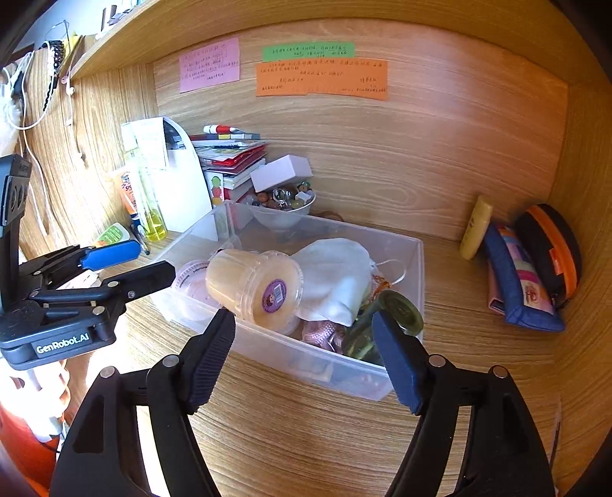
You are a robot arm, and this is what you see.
Query: If you stretched a string from pixel (450, 223) straight to pixel (448, 268), how long would it be?
(A) 91 millimetres (B) 59 millimetres (C) 216 millimetres (D) 140 millimetres
Result: A
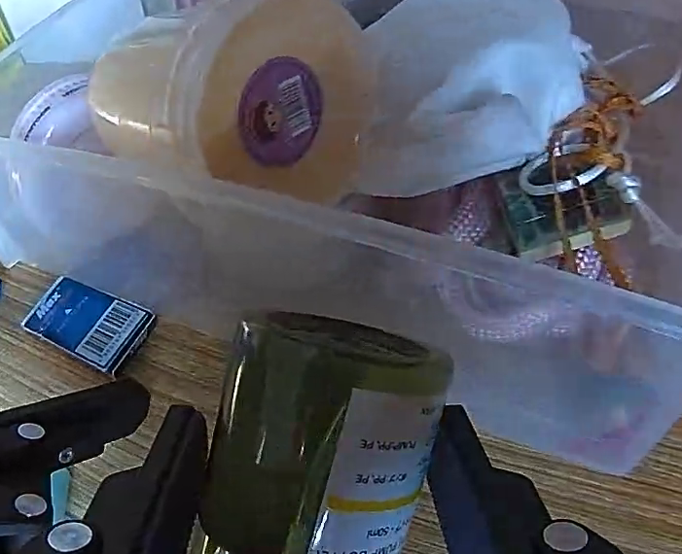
Query: If you stretched a string from pixel (624, 298) straight to pixel (37, 69), how long would it be?
(A) 229 millimetres (B) 132 millimetres (C) 44 millimetres (D) 76 millimetres
Result: A
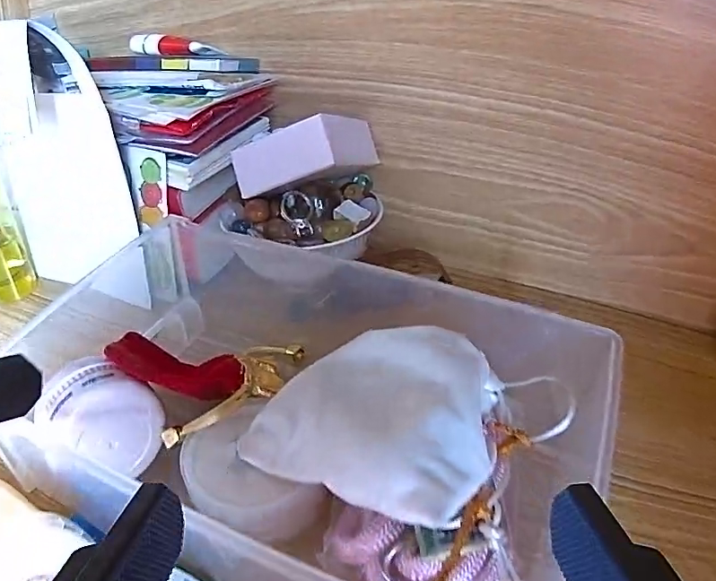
Query: If you stretched a string from pixel (522, 138) straight to pixel (173, 414), how long would it be?
(A) 588 millimetres (B) 270 millimetres (C) 124 millimetres
Result: B
